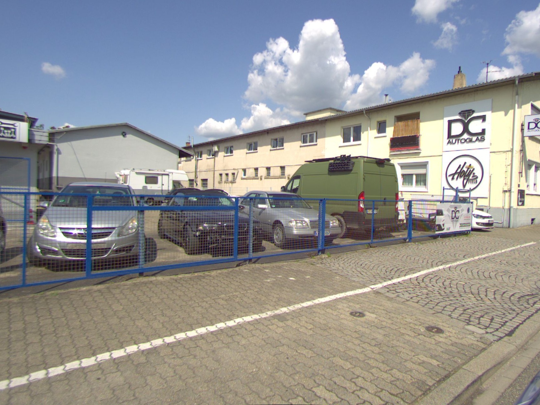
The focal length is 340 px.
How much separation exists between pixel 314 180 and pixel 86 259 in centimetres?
779

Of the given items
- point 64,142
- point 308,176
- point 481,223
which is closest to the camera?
point 308,176

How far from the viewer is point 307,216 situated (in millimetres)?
8390

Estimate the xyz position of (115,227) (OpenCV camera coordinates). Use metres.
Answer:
(-2.59, 0.40, 5.80)

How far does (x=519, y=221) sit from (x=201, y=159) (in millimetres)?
35278

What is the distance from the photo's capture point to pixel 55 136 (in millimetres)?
28978

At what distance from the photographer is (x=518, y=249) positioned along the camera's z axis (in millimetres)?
9044

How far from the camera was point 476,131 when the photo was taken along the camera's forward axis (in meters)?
17.6

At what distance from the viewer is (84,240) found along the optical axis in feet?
17.8

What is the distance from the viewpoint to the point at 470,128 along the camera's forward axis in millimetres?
17706

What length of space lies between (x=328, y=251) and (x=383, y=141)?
54.2 feet

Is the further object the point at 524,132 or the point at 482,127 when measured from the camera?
the point at 482,127

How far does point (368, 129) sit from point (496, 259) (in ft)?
55.0

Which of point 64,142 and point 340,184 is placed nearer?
point 340,184

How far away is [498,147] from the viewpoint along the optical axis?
16.7 meters

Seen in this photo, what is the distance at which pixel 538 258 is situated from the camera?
308 inches

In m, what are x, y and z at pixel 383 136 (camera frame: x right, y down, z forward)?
(7.69, -4.28, 22.15)

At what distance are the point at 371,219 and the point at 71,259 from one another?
6.68 metres

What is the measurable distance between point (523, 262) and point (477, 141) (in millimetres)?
12339

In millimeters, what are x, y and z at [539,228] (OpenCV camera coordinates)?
(12690, 1200, 15183)

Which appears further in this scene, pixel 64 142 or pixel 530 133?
pixel 64 142

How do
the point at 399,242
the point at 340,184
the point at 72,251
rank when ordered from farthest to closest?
the point at 340,184, the point at 399,242, the point at 72,251

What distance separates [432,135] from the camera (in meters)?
19.6
